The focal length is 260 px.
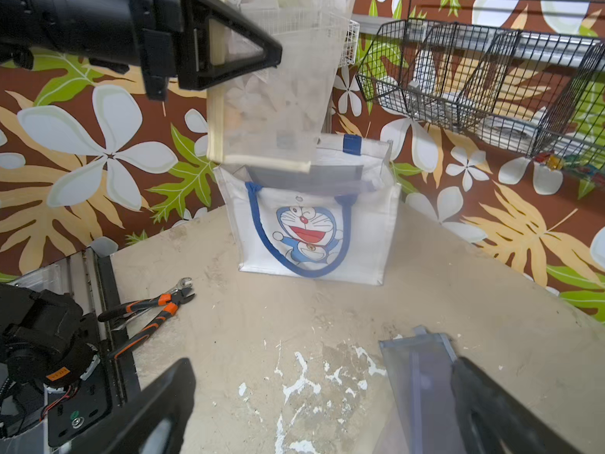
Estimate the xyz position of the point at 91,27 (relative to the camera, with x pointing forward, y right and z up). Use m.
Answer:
(0.179, -0.137, 0.122)

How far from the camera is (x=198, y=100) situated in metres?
0.644

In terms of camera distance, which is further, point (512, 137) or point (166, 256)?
point (166, 256)

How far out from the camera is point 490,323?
0.467m

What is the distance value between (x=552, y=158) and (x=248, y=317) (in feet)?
1.786

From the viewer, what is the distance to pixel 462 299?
50.6 cm

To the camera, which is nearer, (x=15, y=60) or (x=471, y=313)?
(x=15, y=60)

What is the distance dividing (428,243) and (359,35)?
0.523 m

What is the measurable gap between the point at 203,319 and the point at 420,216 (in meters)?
0.574

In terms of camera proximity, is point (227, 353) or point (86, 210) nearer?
point (227, 353)

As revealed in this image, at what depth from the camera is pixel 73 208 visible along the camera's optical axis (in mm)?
610

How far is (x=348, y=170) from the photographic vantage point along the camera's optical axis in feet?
1.735

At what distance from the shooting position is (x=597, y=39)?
1.052 ft

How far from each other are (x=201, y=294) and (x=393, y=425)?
0.411 meters

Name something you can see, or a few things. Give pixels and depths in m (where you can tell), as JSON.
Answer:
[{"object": "canvas bag", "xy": [365, 242], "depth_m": 0.481}, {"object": "pencil pouch", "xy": [273, 95]}]

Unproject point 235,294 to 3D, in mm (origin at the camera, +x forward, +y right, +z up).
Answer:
(551, -136, -129)

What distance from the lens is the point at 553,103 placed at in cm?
39.6

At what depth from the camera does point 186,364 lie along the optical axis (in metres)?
0.095
